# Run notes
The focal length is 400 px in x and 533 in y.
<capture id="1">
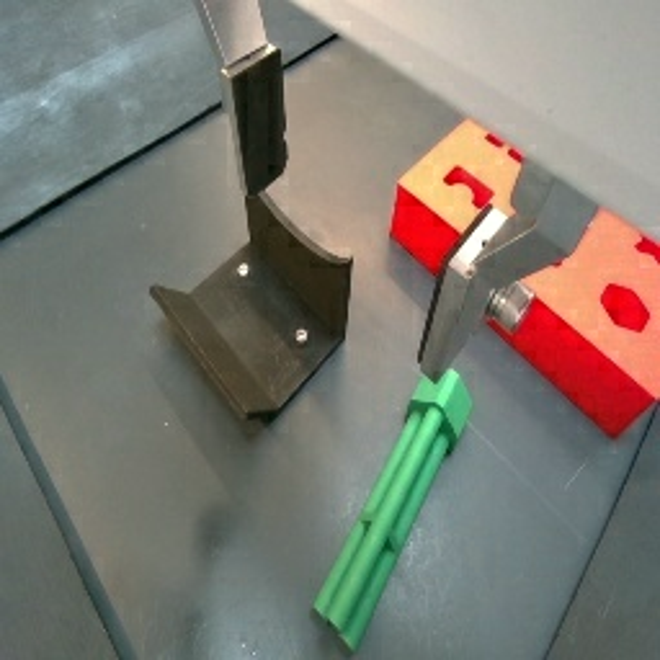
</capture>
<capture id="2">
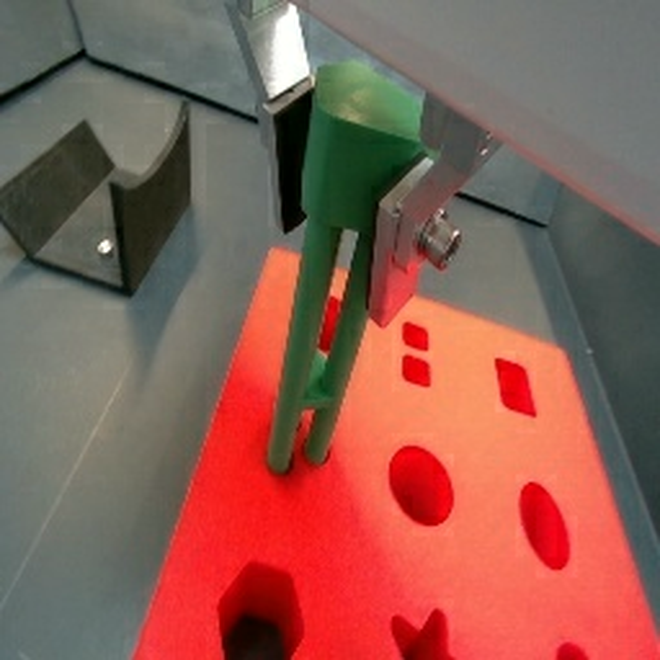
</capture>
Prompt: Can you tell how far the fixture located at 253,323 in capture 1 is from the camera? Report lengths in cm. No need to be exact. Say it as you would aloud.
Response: thirty-four centimetres

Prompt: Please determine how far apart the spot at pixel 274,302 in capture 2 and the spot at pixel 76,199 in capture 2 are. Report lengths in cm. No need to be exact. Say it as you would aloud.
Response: twenty-one centimetres

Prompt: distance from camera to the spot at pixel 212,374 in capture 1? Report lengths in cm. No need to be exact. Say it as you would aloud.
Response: twenty-eight centimetres

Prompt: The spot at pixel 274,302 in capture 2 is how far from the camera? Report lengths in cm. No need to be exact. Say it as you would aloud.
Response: twenty-seven centimetres

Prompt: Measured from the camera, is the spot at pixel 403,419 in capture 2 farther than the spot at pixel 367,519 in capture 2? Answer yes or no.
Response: yes

